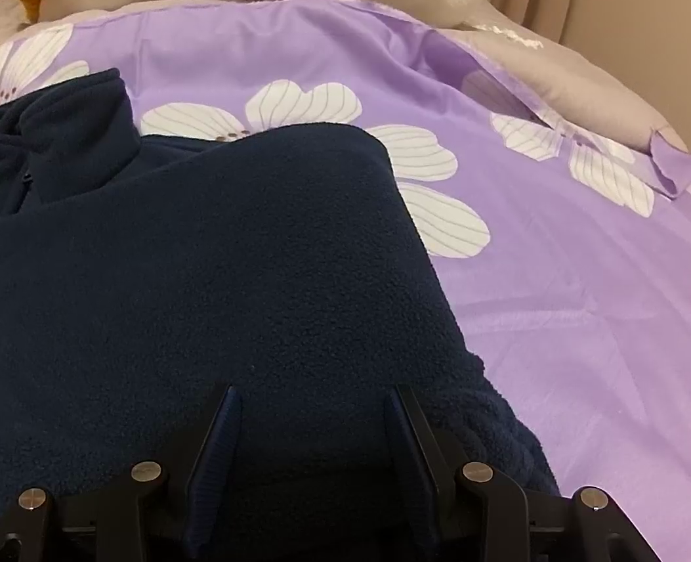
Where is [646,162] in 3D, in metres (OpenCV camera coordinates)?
(0.343, -0.137, 0.354)

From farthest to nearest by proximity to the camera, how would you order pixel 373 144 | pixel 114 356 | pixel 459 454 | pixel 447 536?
pixel 373 144
pixel 114 356
pixel 459 454
pixel 447 536

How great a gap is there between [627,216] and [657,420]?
183mm

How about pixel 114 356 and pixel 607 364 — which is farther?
pixel 607 364

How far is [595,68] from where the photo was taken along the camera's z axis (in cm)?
46.4

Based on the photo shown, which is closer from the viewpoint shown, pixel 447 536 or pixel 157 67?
pixel 447 536

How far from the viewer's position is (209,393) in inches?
4.07

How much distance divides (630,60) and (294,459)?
1242 mm

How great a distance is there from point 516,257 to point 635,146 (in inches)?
13.52

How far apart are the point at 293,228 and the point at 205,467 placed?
0.286 feet

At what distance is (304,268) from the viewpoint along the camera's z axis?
131mm

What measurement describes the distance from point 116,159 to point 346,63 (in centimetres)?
20.7

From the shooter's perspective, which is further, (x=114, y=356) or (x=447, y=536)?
(x=114, y=356)

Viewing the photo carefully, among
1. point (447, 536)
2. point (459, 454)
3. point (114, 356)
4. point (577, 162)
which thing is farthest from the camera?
point (577, 162)

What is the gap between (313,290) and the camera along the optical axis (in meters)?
0.126

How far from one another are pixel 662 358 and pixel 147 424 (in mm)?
223

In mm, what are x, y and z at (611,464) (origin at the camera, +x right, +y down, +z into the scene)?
(100, 66, 115)

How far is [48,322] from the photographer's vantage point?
0.106 m

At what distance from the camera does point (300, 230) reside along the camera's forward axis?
0.140 m

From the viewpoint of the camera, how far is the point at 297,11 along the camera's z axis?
0.282 m

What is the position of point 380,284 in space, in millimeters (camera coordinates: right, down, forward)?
(11, 1, 130)

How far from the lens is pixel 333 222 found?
14.3 cm

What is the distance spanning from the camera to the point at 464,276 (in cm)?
17.5
